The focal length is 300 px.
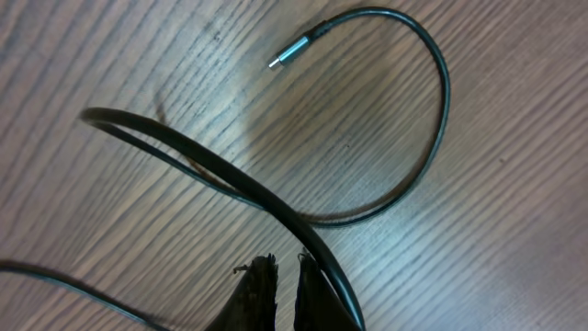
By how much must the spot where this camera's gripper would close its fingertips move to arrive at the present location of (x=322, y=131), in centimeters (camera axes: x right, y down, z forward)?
(2.1, -5.7, 10.7)

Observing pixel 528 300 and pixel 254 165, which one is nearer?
pixel 254 165

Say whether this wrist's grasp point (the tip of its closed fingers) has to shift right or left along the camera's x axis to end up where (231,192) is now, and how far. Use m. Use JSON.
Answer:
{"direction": "left", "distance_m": 0.042}

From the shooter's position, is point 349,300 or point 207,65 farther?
point 207,65

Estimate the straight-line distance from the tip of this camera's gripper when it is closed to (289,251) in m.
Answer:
0.134

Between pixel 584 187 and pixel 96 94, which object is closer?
pixel 96 94

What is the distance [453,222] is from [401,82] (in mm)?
116

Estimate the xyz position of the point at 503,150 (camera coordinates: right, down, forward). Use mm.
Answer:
(153, -10, 214)

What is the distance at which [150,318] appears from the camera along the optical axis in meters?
0.234

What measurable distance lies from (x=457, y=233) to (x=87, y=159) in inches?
10.75

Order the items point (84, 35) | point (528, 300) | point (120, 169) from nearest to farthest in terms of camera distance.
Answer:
point (84, 35), point (120, 169), point (528, 300)

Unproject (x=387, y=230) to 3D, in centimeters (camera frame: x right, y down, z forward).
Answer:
(7.3, 5.0, 22.6)

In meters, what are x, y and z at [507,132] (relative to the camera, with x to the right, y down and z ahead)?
(0.154, -0.022, 0.210)

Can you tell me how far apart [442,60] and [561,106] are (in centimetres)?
9.8

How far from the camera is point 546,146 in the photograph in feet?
0.706

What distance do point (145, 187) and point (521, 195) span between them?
0.908ft

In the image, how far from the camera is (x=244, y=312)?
0.060 metres

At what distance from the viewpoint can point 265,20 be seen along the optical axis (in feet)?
0.592

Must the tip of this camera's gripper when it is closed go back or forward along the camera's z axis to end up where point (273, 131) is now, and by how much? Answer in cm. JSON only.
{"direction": "forward", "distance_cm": 10.5}

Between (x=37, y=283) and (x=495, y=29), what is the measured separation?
0.367 meters

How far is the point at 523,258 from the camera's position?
0.791 ft

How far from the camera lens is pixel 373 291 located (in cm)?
24.1

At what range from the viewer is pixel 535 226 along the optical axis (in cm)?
23.4

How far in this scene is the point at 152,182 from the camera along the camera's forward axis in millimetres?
204

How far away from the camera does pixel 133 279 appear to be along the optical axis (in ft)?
0.733

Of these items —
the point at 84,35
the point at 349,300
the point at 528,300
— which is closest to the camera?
the point at 349,300

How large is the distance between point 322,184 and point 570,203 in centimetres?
19.7
